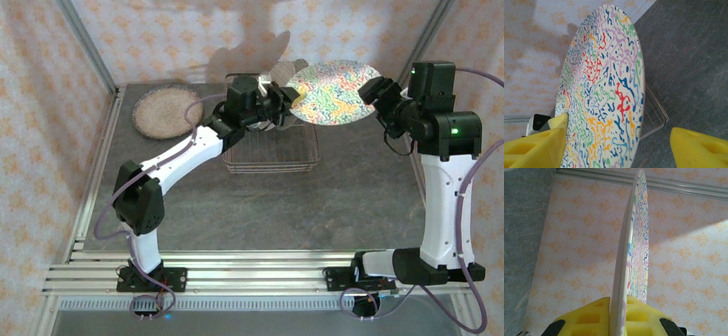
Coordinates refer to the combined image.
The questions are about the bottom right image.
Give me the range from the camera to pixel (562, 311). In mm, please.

595

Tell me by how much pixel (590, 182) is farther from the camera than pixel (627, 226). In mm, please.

528

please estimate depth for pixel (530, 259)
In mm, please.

504

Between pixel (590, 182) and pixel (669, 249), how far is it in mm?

450

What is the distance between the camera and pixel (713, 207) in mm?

574

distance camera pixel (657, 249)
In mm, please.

585

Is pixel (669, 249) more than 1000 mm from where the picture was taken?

no

